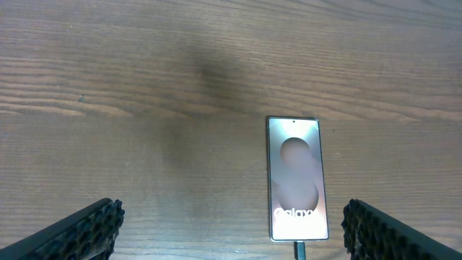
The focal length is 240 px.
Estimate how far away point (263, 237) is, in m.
0.29
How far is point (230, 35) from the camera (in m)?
0.37
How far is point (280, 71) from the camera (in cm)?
36.8
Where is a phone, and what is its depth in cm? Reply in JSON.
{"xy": [296, 174], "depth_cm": 31.7}
